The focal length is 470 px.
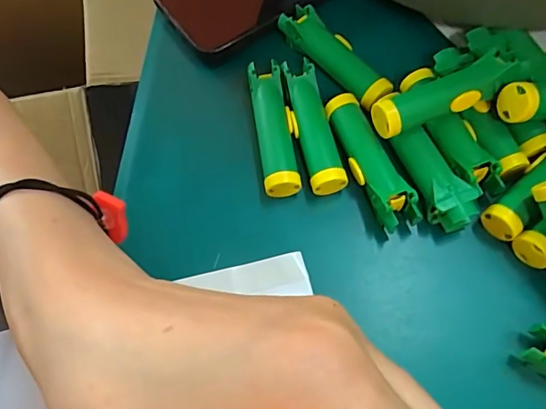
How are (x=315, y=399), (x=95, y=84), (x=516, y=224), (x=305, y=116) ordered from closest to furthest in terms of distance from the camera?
(x=315, y=399), (x=516, y=224), (x=305, y=116), (x=95, y=84)

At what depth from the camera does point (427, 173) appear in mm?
250

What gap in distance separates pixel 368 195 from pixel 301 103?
6.5 centimetres

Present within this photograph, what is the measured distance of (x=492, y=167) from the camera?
0.808ft

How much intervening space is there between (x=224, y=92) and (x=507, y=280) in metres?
0.19

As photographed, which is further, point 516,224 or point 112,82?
point 112,82

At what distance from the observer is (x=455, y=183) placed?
24.6 cm

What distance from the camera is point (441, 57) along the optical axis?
0.28m

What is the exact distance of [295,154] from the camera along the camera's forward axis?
0.27 meters

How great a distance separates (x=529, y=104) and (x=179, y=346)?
210 mm

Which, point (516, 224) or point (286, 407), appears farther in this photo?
point (516, 224)

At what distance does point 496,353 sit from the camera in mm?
233

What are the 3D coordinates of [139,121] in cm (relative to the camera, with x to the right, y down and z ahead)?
(-8.2, -5.0, 28.6)

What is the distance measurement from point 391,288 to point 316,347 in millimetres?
155

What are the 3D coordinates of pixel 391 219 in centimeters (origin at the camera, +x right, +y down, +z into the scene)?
(5.9, 0.8, 23.9)

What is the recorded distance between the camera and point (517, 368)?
0.23 meters

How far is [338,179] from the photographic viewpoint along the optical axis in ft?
0.82

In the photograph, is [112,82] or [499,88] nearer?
[499,88]

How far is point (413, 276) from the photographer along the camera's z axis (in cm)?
25.1

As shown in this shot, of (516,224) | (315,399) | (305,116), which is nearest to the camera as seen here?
(315,399)

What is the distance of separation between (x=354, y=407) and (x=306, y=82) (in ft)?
0.67

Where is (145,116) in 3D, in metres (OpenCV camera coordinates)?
(-0.078, -0.054, 0.288)

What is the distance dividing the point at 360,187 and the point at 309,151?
37mm
